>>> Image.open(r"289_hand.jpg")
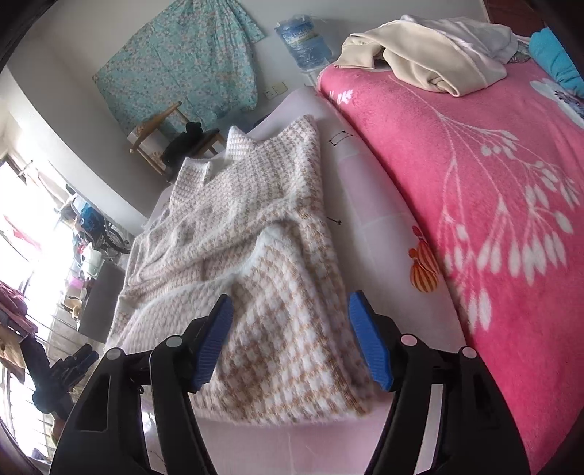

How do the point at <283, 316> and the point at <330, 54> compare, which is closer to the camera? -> point at <283, 316>
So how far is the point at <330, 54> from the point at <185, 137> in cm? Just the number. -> 108.3
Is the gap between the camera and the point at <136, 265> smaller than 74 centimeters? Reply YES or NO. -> YES
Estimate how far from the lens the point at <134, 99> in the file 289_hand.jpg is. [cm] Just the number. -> 116.6
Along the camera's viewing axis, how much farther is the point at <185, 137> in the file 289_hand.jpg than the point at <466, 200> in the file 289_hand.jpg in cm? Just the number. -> 97.5
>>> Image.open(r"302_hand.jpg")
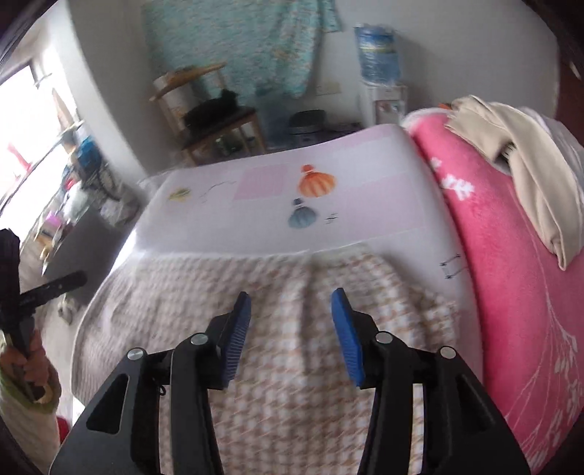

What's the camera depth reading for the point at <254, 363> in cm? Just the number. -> 16.1
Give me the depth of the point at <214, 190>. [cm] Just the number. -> 41.7
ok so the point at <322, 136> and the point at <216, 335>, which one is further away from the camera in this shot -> point at <322, 136>
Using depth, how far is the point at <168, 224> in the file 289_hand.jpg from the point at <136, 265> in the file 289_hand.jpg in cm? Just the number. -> 11.4
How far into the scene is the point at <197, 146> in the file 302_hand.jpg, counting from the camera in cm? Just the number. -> 90.5
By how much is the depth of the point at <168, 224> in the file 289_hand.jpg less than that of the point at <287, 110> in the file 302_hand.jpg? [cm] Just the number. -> 99.8
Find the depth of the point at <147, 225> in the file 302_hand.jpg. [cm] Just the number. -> 40.5
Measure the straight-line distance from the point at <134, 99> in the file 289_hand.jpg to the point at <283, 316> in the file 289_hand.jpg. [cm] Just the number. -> 195.1
